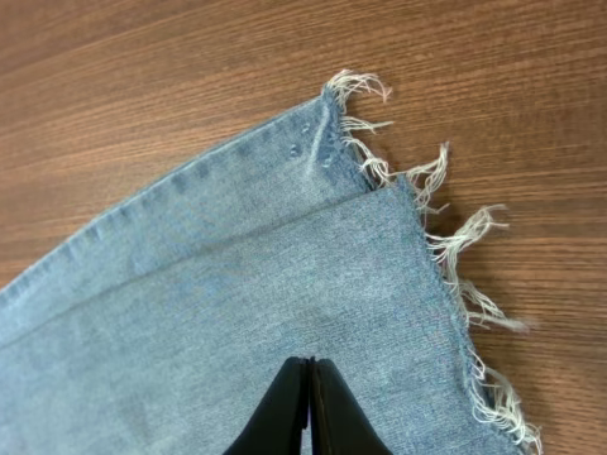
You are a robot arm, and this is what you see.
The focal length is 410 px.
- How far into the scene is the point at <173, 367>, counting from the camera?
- ~22.2 cm
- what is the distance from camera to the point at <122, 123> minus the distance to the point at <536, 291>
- ~9.2 cm
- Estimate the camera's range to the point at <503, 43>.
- ~16.2 cm
